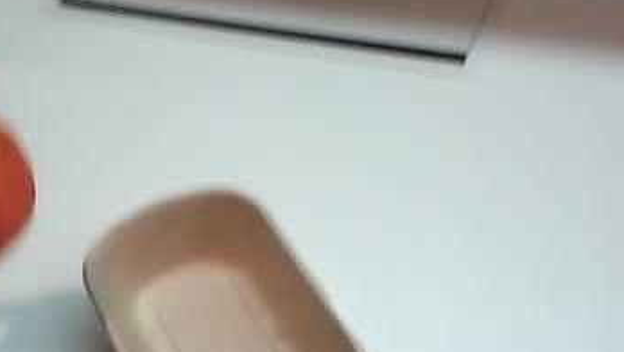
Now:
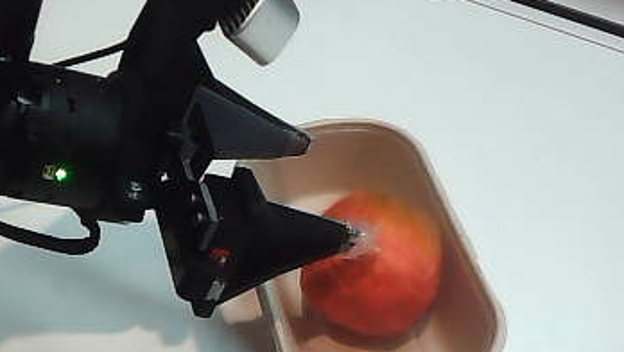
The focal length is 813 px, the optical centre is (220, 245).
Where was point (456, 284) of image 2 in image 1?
[316, 329]
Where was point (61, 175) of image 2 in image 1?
moved
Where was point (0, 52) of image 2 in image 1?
moved
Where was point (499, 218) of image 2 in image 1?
[358, 254]
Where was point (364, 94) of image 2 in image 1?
[216, 159]
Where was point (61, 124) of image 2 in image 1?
moved
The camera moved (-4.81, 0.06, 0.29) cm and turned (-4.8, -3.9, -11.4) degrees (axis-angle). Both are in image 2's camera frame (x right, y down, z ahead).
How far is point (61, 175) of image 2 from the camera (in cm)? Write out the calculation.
In image 1: it moved, so can't triangulate
Depth by eye ~ 32.6 cm
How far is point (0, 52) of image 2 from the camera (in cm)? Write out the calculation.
In image 1: it moved, so can't triangulate
Depth by eye ~ 28.5 cm
